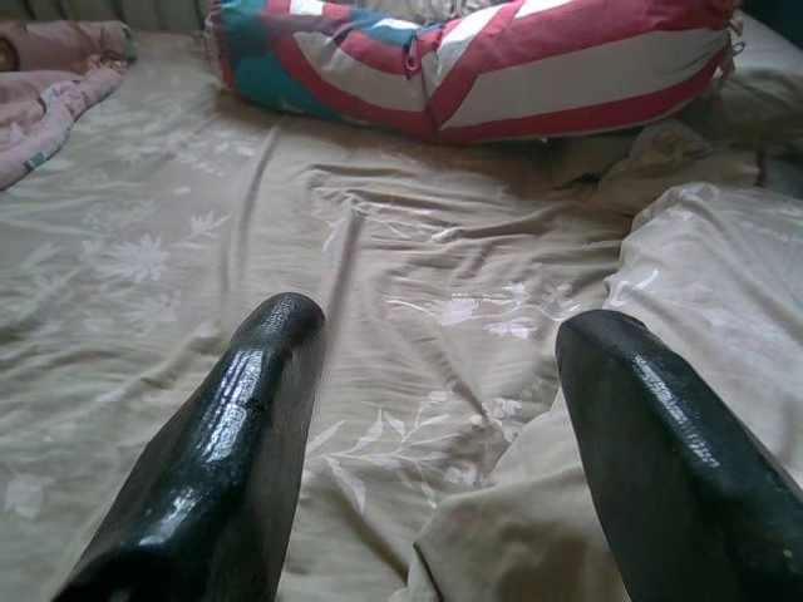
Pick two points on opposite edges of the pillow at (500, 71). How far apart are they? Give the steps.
Real size ≈ 84.9 cm
Endpoints: (216, 71), (714, 71)
Size in the image = 714 - 216 = 498 px
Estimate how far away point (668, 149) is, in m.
0.761
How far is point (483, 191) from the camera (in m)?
0.799
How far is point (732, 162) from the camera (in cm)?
76.7
